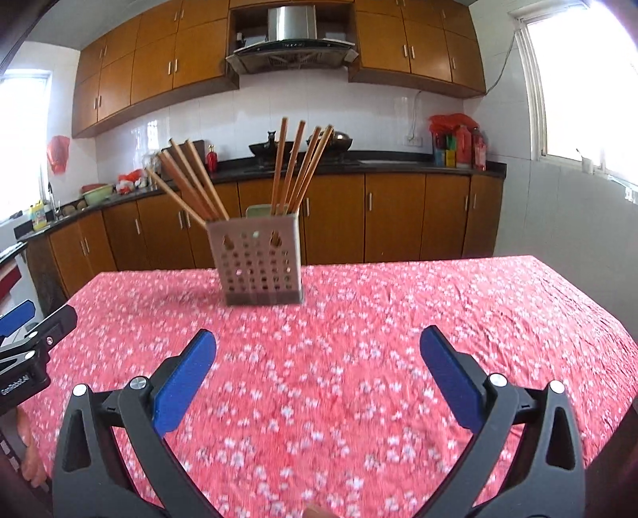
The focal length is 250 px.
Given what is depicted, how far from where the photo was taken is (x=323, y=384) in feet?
0.783

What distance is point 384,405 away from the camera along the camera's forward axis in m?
0.208

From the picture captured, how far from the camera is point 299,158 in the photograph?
1598 mm

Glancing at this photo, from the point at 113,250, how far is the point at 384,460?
6.879 feet

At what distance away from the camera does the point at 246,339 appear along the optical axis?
1.009 feet

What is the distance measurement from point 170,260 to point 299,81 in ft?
5.496

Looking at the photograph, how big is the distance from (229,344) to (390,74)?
1.913 m

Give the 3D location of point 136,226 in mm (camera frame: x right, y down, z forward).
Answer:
(-1272, -228, 1373)

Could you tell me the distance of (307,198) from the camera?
1.427 metres

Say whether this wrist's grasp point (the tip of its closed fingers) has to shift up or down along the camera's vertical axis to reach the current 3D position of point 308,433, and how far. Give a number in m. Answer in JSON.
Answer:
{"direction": "down", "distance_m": 0.123}

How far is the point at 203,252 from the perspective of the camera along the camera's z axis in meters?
1.501

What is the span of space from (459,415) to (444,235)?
176.9 centimetres

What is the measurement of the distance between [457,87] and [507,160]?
0.706 meters

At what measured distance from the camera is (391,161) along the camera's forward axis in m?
1.859

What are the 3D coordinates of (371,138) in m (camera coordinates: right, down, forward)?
(0.434, -0.988, 1.824)

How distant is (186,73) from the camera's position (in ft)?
3.805

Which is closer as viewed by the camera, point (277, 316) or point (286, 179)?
point (286, 179)

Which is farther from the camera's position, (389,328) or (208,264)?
(208,264)

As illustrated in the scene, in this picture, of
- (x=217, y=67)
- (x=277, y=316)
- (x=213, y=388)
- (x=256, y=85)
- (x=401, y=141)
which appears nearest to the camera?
(x=213, y=388)

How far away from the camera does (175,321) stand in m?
0.336

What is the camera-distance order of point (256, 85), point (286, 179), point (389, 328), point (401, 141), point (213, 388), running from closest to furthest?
1. point (213, 388)
2. point (286, 179)
3. point (389, 328)
4. point (256, 85)
5. point (401, 141)

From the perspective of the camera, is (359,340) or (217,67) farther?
(217,67)

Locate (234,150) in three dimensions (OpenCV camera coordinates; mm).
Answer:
(-680, -876, 1769)

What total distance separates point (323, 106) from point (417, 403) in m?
2.022

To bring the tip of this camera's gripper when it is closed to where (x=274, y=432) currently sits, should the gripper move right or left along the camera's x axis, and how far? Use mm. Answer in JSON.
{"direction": "left", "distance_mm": 42}

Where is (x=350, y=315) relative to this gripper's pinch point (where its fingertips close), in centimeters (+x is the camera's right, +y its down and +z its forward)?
(4.6, 4.6, 22.3)

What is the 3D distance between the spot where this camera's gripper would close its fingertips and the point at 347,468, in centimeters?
14.1
